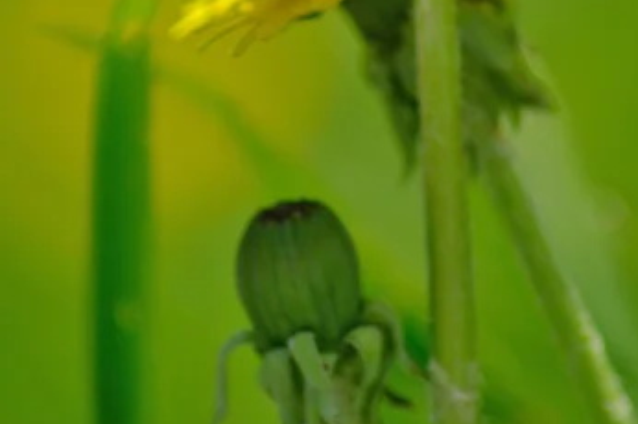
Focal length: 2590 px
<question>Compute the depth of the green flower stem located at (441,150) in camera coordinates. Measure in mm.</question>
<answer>Around 194 mm.</answer>
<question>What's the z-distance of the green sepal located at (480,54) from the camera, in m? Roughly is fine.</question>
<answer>About 0.22 m.</answer>
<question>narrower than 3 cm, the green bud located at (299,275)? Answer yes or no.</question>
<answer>Yes.</answer>
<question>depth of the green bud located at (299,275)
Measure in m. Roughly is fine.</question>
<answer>It's about 0.20 m away.</answer>
